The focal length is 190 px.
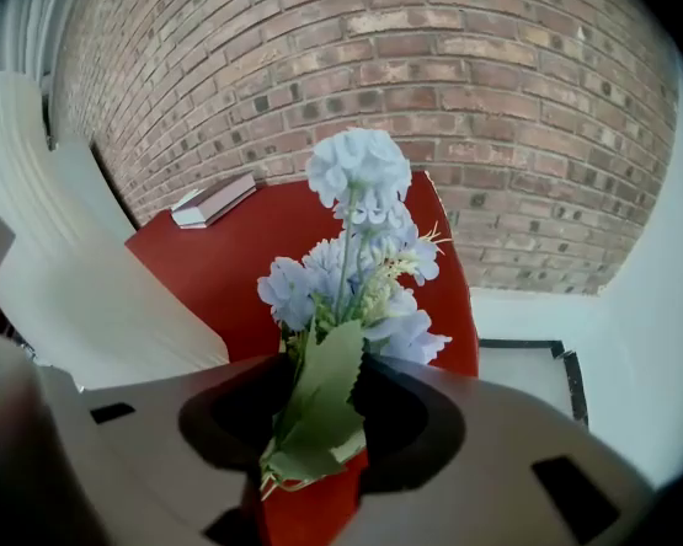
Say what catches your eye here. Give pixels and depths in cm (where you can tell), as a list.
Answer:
- flowers (351, 261): 9.9 cm
- vase (52, 261)

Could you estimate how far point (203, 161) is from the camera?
48.8cm

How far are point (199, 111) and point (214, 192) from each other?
0.315 m

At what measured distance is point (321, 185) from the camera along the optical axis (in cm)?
9.0

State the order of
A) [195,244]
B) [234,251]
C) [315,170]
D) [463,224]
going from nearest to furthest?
[315,170]
[234,251]
[195,244]
[463,224]

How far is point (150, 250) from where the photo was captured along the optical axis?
378mm

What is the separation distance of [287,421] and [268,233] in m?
0.291

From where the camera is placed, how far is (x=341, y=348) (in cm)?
8.0

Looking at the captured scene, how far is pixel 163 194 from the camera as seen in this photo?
644mm

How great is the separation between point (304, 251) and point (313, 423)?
0.702ft

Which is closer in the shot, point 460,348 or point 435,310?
point 460,348

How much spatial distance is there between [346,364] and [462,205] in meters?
0.519

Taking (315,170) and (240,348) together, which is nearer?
(315,170)

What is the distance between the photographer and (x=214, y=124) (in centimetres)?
39.1

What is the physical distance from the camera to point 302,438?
73 mm

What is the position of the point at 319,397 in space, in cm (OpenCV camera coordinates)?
(-0.9, 5.7, 7.5)

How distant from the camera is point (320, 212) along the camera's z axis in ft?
1.090

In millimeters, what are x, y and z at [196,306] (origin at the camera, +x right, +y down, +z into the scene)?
(-199, 49, 210)
